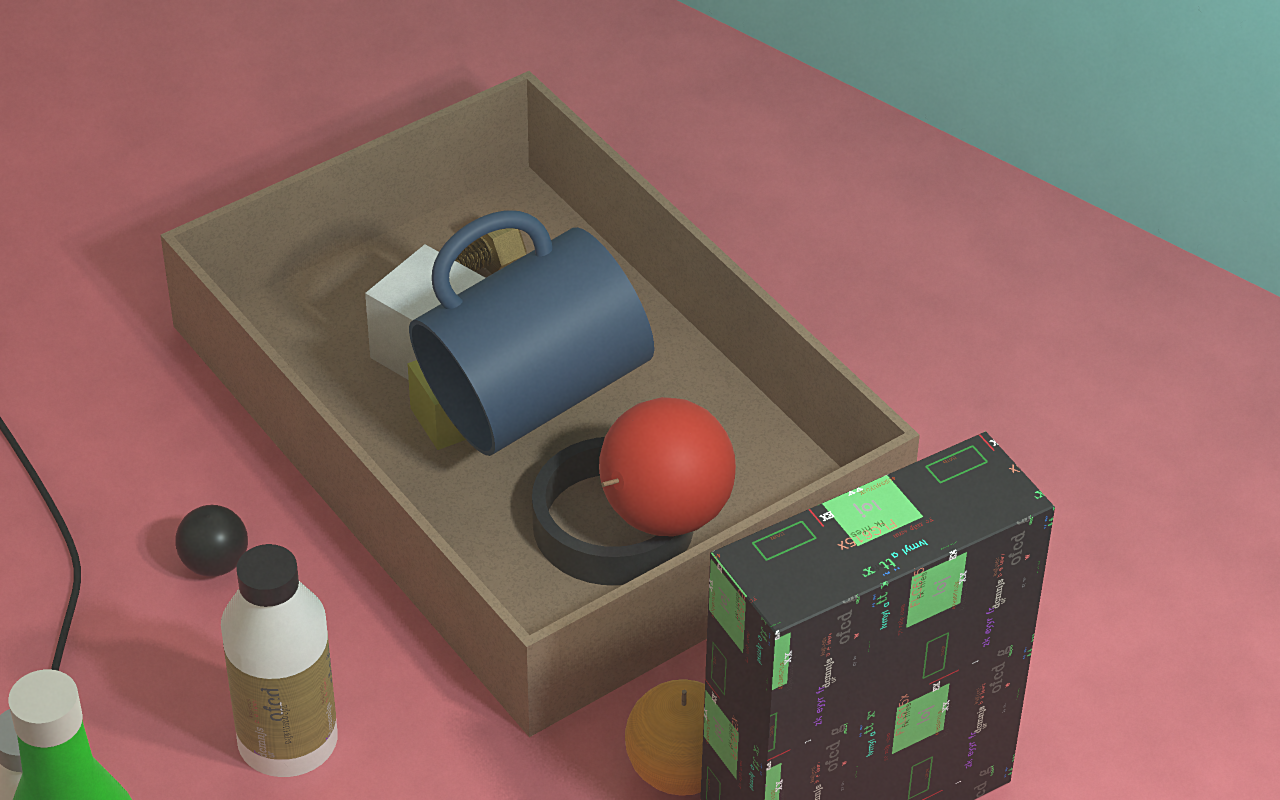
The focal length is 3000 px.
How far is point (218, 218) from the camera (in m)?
1.760
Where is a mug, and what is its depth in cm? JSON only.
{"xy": [528, 332], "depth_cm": 163.2}
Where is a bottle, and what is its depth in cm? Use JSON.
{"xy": [278, 666], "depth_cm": 150.3}
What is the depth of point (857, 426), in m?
1.684
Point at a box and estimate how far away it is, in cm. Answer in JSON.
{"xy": [878, 638], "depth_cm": 140.8}
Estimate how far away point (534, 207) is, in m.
1.873
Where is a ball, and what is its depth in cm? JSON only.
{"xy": [211, 540], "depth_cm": 163.6}
